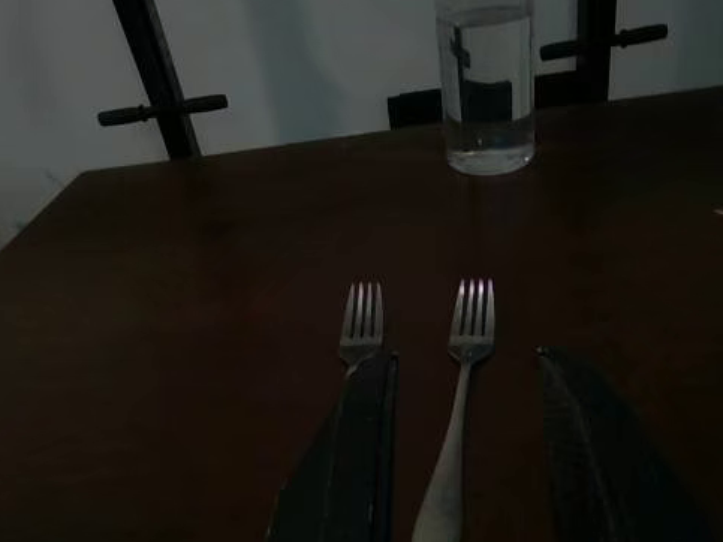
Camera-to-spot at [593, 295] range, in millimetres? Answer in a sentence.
The spot at [593, 295] has a depth from the camera of 339 mm.

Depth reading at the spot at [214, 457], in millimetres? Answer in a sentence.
The spot at [214, 457] appears at a camera distance of 288 mm.

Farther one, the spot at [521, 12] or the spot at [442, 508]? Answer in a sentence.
Out of the spot at [521, 12] and the spot at [442, 508], the one further from the camera is the spot at [521, 12].

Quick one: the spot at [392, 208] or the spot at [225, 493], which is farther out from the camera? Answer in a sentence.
Between the spot at [225, 493] and the spot at [392, 208], the object deeper in the scene is the spot at [392, 208].

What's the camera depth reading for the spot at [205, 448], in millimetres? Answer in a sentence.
The camera is separated from the spot at [205, 448] by 294 mm.

